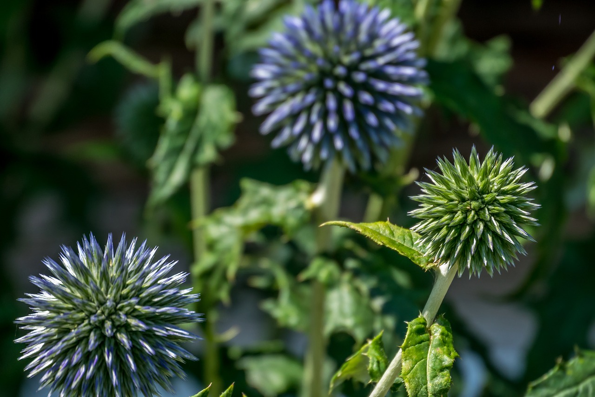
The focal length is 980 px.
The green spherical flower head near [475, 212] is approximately 3 cm in width.
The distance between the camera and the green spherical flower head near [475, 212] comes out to 24 cm.
